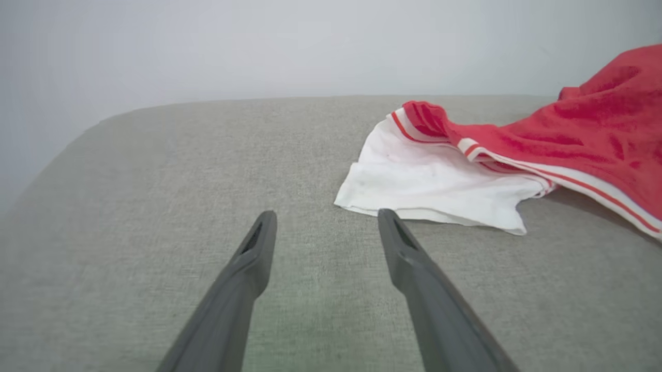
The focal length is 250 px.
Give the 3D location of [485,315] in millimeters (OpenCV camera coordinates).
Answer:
(91, 80, 145)

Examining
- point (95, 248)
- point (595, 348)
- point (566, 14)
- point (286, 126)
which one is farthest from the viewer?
point (566, 14)

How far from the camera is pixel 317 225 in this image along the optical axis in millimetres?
190

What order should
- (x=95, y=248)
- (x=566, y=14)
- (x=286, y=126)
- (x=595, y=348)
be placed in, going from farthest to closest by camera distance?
(x=566, y=14), (x=286, y=126), (x=95, y=248), (x=595, y=348)

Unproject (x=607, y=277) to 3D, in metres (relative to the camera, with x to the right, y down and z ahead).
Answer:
(0.183, 0.065, 0.157)

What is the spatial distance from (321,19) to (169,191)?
336mm

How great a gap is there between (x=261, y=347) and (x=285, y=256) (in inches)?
2.13

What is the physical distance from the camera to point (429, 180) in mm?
201

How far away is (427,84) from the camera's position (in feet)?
1.592

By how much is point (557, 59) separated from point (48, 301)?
2.462 feet

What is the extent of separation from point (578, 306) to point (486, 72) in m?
0.451

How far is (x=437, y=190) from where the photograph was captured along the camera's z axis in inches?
7.70

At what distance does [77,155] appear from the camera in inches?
10.92

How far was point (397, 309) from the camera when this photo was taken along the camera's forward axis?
0.490 feet

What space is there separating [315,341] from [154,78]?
1.703 feet

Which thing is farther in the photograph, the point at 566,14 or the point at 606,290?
the point at 566,14

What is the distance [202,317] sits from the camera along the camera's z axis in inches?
2.25

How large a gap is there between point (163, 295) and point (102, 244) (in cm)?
7.7

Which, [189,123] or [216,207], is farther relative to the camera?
[189,123]

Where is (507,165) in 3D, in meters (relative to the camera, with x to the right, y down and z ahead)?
(0.138, -0.011, 0.196)

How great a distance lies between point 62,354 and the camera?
137mm

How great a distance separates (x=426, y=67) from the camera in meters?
0.462

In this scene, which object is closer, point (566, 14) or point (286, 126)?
point (286, 126)
